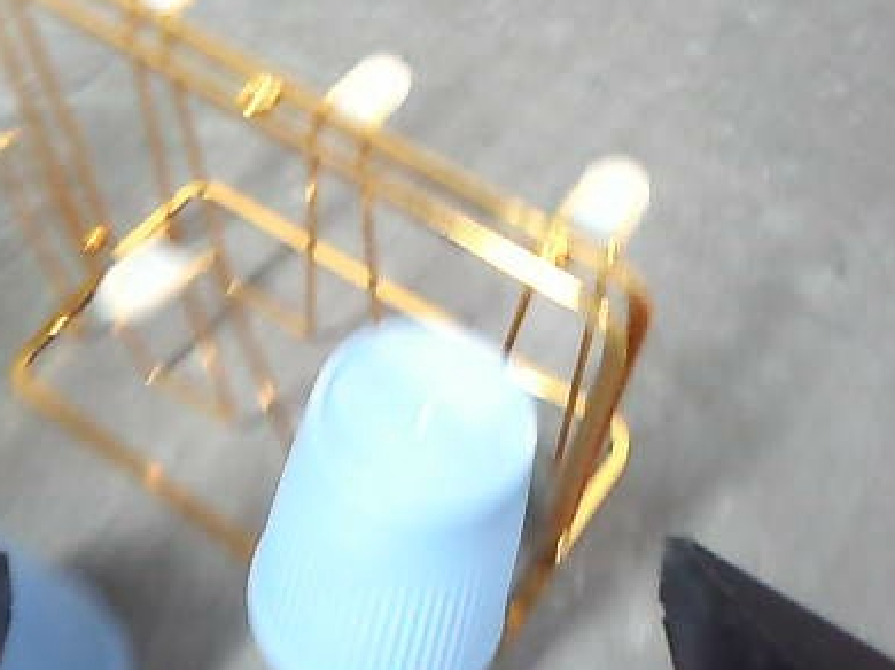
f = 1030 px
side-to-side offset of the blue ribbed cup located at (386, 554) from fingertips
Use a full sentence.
For the fingers to line up with the blue ribbed cup located at (386, 554), the hand should shift 0.012 m to the right.
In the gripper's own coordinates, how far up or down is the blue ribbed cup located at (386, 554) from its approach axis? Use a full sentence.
The up/down move of the end effector in its own frame that lines it up with the blue ribbed cup located at (386, 554) is 0.068 m down.
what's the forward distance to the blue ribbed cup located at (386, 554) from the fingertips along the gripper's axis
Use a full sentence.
Ignoring sideways offset, the blue ribbed cup located at (386, 554) is ahead of the fingertips along the gripper's pointing direction by 0.107 m.
